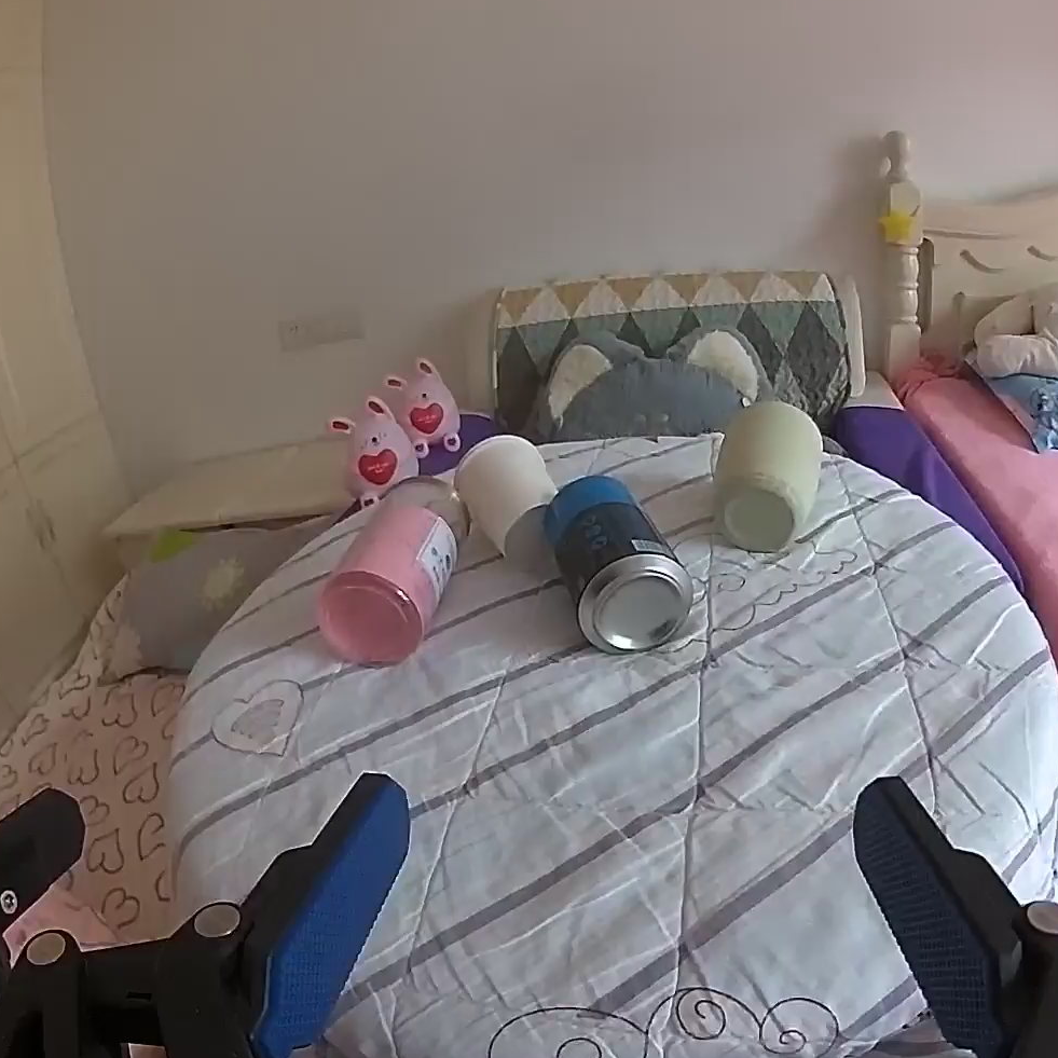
Prompt: In the camera's view, should the gripper head left or right to get from the white cup located at (506, 488) to the pale green cup located at (769, 457)?
A. right
B. left
Response: A. right

Prompt: If a robot used the pink cup located at (380, 599)'s position as its estimate of where the pale green cup located at (769, 457) is, which way would that estimate be off in the image, right or left?
A. left
B. right
Response: A. left

